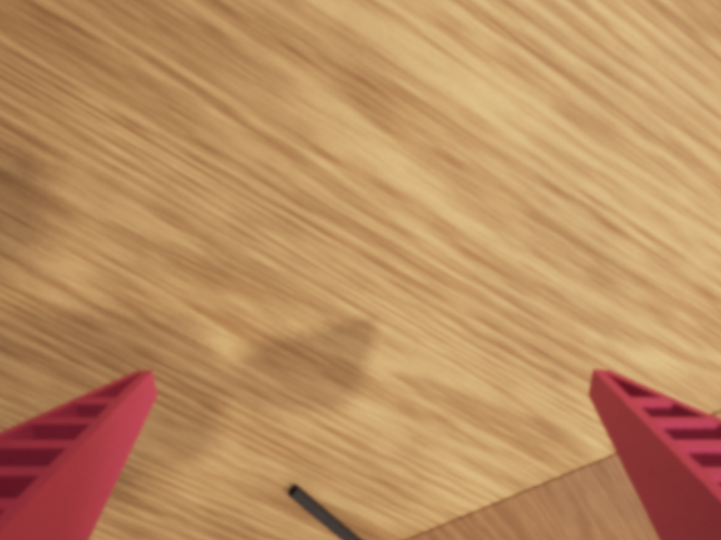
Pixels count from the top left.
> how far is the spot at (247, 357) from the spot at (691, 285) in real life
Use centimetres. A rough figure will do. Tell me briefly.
The distance from the spot at (691, 285) to the spot at (247, 357) is 17 cm.
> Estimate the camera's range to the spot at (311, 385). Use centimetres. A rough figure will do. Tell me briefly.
From the viewpoint of this photo, the spot at (311, 385) is 22 cm away.
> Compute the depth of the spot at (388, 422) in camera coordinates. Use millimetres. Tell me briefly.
The spot at (388, 422) is at a depth of 223 mm.
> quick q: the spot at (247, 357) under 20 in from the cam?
yes
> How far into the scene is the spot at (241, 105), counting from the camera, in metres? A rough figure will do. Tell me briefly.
The spot at (241, 105) lies at roughly 0.17 m from the camera.
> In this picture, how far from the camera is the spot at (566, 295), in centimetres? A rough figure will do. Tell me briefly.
The distance between the lens and the spot at (566, 295) is 19 cm.
